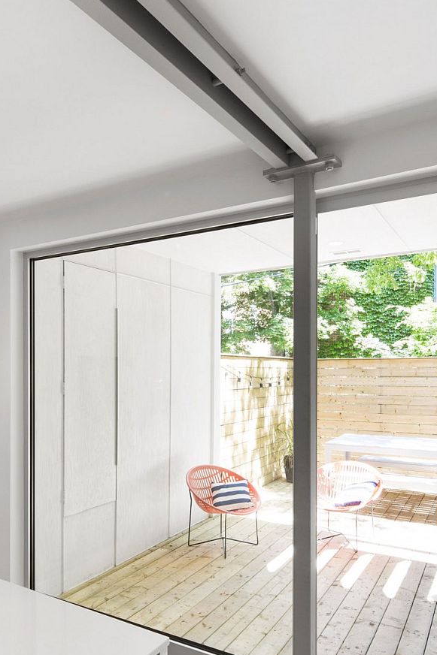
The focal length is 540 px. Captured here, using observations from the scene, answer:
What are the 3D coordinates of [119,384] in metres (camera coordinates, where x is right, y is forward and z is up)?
(-0.55, 3.04, -0.32)

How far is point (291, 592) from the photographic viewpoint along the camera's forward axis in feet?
8.02

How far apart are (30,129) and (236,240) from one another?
105cm

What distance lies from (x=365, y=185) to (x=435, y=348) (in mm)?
1033

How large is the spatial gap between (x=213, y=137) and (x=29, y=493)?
2.46 m

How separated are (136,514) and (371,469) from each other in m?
1.25

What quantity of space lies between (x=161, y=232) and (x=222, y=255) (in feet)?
1.39

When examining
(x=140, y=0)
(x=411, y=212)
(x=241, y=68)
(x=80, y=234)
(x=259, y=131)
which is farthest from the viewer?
(x=80, y=234)

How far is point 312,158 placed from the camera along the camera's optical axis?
2222 millimetres

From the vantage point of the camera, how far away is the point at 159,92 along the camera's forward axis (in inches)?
74.5

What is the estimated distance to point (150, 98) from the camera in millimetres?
1934

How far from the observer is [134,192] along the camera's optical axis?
9.51 ft

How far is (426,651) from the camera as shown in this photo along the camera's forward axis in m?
2.63

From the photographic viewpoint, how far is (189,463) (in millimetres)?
2694

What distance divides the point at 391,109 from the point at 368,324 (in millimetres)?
994

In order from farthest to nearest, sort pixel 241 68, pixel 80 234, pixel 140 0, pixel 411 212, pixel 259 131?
pixel 80 234 > pixel 411 212 > pixel 259 131 > pixel 241 68 > pixel 140 0

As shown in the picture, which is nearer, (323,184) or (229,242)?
(323,184)

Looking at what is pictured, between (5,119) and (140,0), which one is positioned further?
(5,119)

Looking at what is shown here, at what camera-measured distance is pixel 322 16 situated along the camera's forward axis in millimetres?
1450

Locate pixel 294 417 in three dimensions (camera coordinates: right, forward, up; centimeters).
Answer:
(32, 233, -39)

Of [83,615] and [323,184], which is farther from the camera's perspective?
[323,184]

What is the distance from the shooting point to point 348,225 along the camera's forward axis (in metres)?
2.54

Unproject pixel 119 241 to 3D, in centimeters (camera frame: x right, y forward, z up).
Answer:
(-56, 310, 49)
